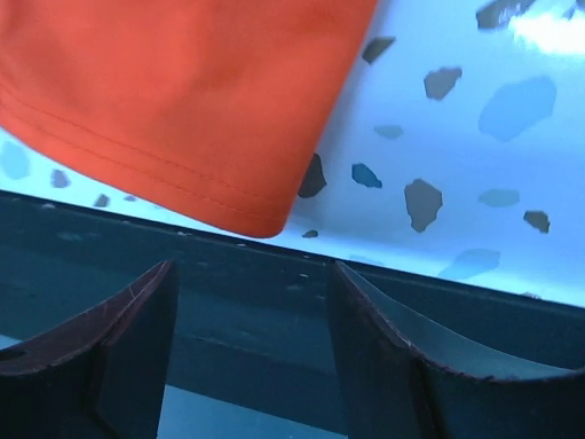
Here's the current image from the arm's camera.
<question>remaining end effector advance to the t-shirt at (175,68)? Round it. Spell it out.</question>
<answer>Four centimetres.</answer>
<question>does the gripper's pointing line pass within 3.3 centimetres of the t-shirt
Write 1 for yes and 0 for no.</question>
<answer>0</answer>
